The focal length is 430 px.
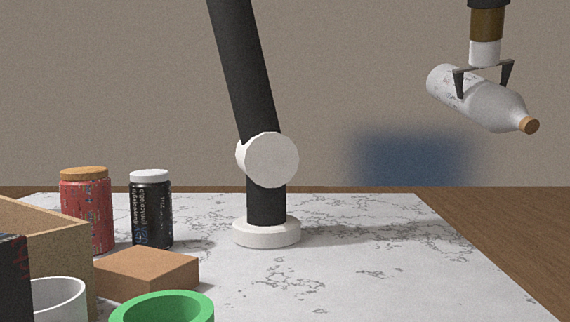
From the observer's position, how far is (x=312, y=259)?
0.70 meters

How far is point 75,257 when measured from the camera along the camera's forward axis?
0.49m

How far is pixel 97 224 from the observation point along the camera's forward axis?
0.72m

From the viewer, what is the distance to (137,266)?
570 millimetres

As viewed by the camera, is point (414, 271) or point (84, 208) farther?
point (84, 208)

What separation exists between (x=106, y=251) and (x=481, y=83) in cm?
78.5

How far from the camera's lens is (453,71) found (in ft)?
2.82

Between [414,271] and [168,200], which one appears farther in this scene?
[168,200]

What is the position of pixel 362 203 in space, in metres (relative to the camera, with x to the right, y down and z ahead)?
(0.197, 0.109, 1.083)

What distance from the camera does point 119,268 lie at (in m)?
0.57

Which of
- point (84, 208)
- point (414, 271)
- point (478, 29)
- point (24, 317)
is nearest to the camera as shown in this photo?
point (24, 317)

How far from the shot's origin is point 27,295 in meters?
0.25

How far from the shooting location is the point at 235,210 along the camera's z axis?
3.366ft

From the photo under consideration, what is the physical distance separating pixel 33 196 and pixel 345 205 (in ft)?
2.85

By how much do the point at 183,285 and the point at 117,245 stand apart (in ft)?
0.87

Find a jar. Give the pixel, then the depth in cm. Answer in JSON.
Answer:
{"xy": [90, 203], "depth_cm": 70.9}

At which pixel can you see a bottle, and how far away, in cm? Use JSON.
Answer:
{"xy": [481, 101], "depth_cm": 83.1}

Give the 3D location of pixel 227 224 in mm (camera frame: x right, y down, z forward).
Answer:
(-122, 135, 914)

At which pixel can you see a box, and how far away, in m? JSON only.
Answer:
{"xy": [144, 273], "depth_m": 0.548}

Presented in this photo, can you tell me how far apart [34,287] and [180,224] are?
1.642 feet
